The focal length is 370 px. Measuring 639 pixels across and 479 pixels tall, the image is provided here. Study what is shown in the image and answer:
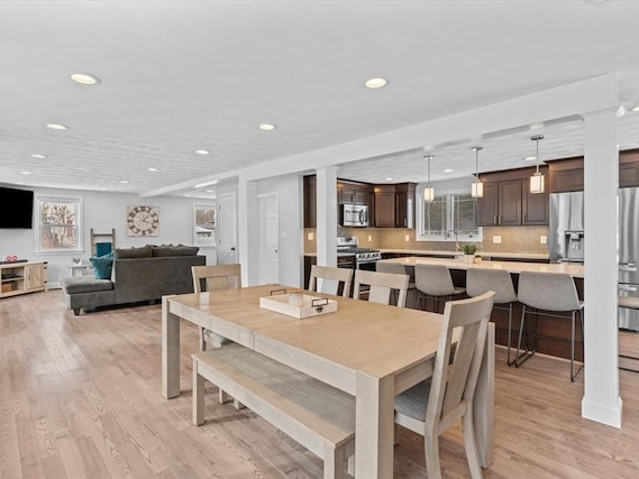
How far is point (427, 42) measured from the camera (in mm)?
2046

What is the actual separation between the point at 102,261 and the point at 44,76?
4.22m

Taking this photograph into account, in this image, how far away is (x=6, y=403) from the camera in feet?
8.72

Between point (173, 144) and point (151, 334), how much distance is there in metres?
2.32

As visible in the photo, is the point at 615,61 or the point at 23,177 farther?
the point at 23,177

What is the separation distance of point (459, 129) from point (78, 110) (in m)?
3.28

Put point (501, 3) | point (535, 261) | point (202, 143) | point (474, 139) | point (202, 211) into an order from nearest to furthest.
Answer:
point (501, 3) < point (474, 139) < point (202, 143) < point (535, 261) < point (202, 211)

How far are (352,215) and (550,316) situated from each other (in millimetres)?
4165

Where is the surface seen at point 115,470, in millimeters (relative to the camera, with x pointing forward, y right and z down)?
(1918, -1080, 1221)

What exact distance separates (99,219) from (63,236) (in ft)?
2.77

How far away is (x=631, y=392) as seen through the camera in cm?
295

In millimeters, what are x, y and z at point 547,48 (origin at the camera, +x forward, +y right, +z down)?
(2137, 1302, -1092)

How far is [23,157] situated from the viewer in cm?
493

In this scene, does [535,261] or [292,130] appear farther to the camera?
[535,261]

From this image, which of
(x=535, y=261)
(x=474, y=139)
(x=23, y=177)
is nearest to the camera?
(x=474, y=139)

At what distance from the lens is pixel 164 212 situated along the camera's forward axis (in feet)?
32.6

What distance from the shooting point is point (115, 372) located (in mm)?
3251

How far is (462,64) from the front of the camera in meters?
2.33

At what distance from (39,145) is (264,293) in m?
3.53

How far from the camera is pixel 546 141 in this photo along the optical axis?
4.31 m

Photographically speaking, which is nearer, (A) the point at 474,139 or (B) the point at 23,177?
(A) the point at 474,139

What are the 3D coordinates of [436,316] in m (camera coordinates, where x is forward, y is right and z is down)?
(2.16, 0.68, 0.45)

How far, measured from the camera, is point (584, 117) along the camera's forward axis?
2607mm
